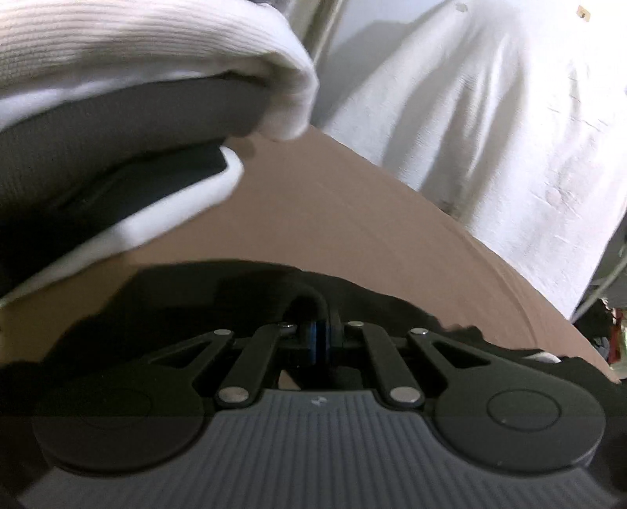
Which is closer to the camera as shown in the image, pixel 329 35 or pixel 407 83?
pixel 407 83

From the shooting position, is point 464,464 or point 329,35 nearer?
point 464,464

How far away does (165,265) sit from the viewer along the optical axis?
0.661 ft

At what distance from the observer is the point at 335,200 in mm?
363

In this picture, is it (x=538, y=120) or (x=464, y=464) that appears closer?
(x=464, y=464)

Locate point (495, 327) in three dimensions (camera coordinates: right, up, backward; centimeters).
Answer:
(22.0, -8.1, -30.6)

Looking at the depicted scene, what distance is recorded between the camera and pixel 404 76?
591mm

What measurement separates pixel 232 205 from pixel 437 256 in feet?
0.86

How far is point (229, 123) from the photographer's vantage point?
0.646 feet

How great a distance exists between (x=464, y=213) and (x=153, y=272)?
23.58 inches

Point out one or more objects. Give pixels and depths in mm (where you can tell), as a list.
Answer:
- black garment (220,290)
- brown worktop (333,219): 329 mm

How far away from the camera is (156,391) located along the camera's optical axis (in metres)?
0.06

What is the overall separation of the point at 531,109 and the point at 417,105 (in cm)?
28.2

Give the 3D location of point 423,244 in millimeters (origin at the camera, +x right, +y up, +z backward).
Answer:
(143, 24, -373)

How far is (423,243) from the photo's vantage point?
14.71 inches

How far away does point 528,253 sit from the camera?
553 millimetres

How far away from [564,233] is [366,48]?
2.664 feet

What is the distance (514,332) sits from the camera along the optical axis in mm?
312
